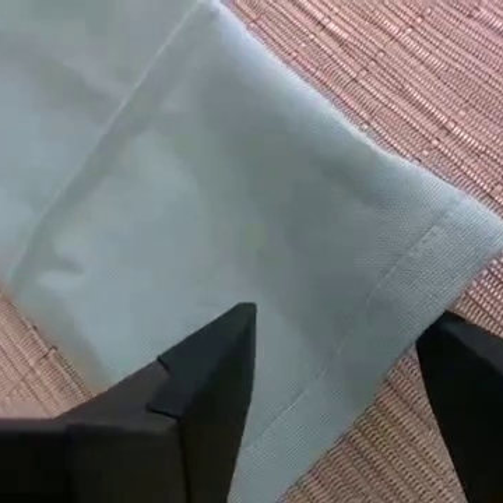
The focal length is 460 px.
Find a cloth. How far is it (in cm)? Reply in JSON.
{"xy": [155, 183], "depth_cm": 16.1}
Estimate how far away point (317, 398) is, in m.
0.135
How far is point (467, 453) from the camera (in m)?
0.082
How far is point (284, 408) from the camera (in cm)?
13.5
